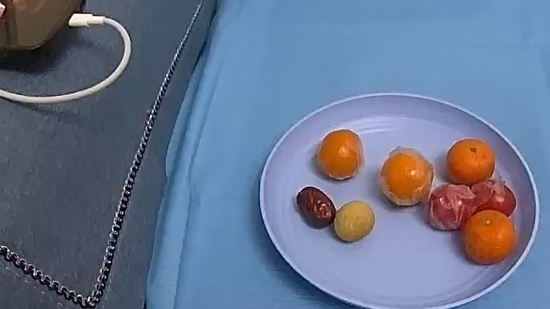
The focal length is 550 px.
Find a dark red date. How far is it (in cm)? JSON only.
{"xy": [315, 206], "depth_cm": 38.5}
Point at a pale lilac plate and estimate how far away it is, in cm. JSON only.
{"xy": [404, 286], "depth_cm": 36.1}
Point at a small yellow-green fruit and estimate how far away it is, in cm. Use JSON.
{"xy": [353, 221], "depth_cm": 37.3}
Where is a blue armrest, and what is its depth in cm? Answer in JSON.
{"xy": [49, 139], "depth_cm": 29.4}
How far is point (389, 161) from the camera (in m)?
0.391
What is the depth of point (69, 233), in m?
0.297
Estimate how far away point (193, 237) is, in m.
0.386
